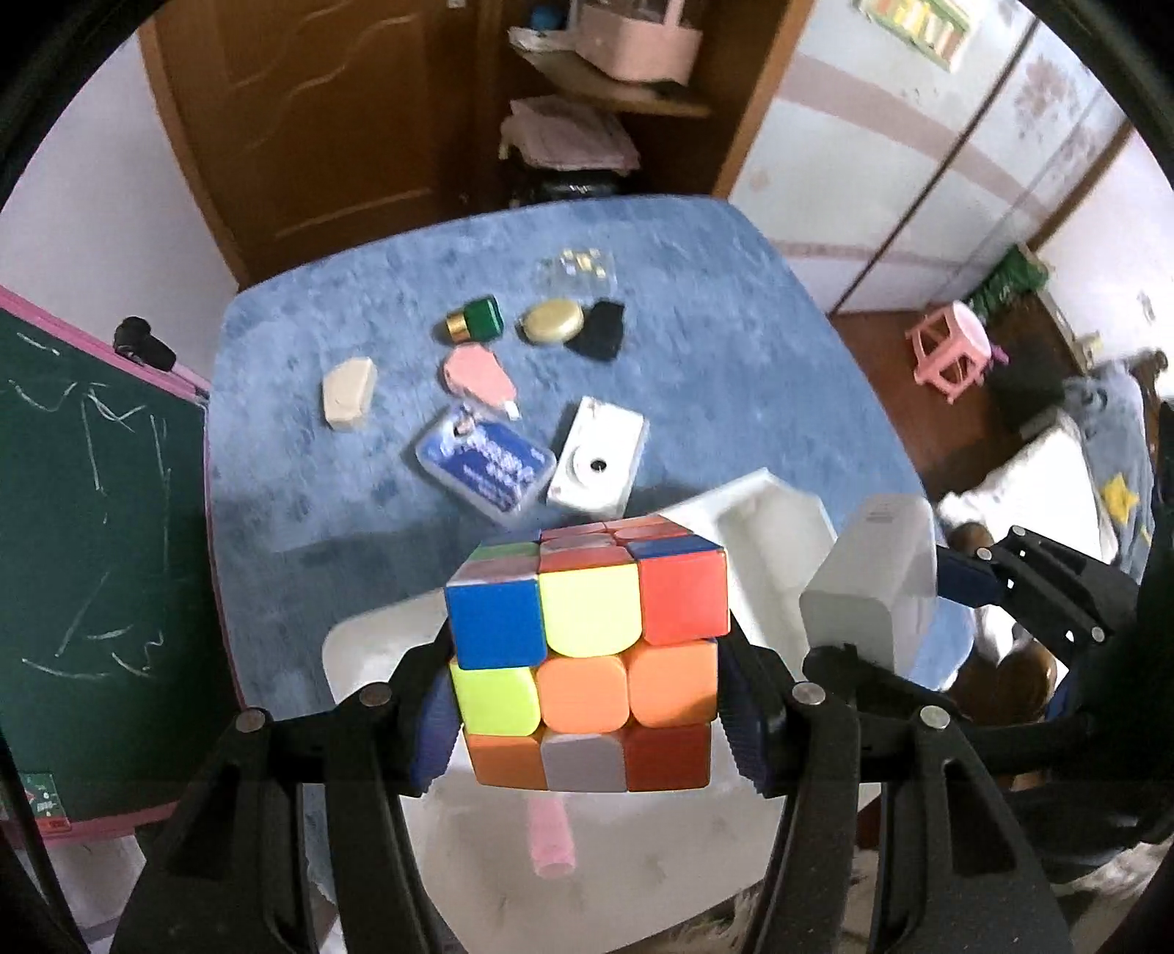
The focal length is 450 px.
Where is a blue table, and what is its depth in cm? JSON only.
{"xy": [309, 368], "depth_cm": 34.4}
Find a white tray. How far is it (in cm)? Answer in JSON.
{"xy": [771, 529], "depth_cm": 31.7}
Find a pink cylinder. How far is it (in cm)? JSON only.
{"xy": [551, 837], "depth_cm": 17.8}
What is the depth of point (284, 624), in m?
0.272
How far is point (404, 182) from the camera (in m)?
1.038
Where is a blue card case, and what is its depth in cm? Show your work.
Location: (485, 467)
Endpoints: (459, 495), (510, 424)
Apparent size = √((510 - 459)² + (495 - 424)²) = 87 px
Physical size ≈ 6.2 cm
Distance = focal length · physical size / apparent size = 450 · 6.2 / 87 = 32.1 cm
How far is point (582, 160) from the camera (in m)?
0.830
